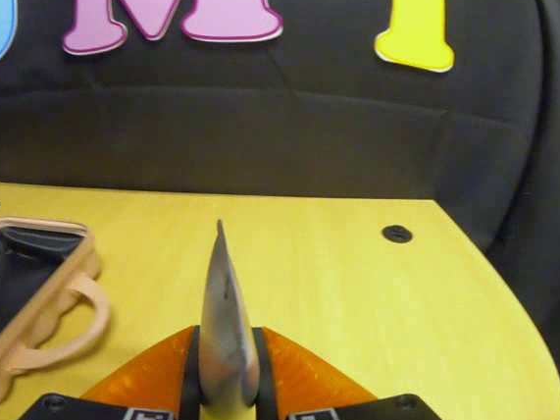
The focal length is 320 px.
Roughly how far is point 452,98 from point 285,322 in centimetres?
52.5

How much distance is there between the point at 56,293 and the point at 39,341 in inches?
2.67

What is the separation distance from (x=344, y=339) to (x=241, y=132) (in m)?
0.401

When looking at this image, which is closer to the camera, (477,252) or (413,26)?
(413,26)

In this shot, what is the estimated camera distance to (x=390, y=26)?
0.418 metres

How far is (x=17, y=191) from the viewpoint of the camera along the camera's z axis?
554 millimetres

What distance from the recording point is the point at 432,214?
0.596 m

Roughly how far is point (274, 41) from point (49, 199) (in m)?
0.575

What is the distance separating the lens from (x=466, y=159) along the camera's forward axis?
586mm

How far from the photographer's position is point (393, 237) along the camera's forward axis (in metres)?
0.517

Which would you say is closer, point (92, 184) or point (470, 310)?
point (470, 310)

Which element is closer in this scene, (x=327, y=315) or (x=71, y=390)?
(x=71, y=390)

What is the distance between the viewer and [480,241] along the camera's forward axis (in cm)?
71.7

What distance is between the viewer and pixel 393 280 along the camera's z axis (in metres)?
0.418

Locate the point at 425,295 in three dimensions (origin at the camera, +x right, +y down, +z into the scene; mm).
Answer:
(204, 133, 387)

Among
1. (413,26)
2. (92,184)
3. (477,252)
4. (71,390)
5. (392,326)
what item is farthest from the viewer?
(92,184)

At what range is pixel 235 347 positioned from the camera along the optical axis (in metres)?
0.087

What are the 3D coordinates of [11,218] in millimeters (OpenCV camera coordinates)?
(-399, 22, 347)

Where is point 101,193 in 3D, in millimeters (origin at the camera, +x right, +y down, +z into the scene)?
(-375, -36, 588)

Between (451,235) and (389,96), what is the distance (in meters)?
0.303

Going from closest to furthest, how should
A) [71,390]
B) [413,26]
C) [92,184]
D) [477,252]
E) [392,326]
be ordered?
[71,390], [392,326], [413,26], [477,252], [92,184]

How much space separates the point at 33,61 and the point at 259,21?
1.352ft

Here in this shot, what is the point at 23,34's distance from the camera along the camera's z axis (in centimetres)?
33.0
